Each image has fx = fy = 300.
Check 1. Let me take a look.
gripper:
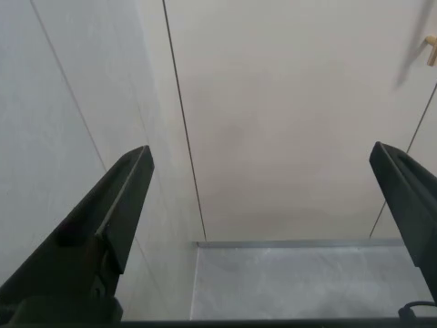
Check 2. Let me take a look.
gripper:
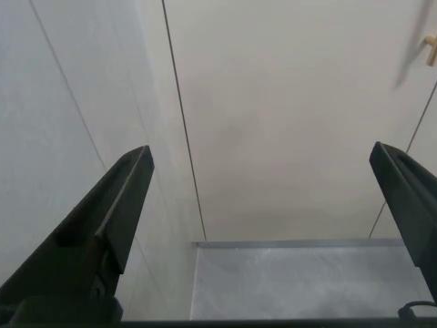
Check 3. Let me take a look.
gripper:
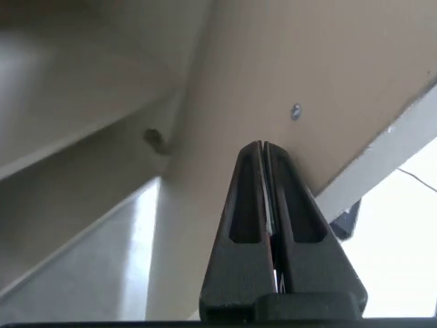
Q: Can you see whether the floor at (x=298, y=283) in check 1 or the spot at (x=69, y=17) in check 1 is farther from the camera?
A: the floor at (x=298, y=283) in check 1
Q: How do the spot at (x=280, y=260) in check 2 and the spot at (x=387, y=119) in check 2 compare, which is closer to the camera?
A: The nearer one is the spot at (x=387, y=119) in check 2.
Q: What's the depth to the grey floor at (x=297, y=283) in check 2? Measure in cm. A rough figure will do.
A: 70 cm or so.
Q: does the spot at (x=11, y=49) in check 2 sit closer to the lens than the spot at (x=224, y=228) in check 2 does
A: Yes.
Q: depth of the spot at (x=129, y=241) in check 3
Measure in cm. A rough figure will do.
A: Roughly 73 cm from the viewpoint.
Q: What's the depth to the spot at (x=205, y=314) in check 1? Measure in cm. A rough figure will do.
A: 67 cm or so.
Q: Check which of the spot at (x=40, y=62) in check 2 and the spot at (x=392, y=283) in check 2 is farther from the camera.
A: The farther one is the spot at (x=392, y=283) in check 2.
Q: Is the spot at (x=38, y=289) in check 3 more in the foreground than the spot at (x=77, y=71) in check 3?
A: No.
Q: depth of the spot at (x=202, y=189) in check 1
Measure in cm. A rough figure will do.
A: Approximately 65 cm.
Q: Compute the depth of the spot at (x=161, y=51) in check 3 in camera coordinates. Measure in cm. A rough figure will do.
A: Estimated at 53 cm.
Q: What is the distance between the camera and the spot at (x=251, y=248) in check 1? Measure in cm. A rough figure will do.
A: Estimated at 78 cm.
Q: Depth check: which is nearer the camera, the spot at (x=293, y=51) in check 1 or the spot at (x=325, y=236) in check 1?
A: the spot at (x=293, y=51) in check 1
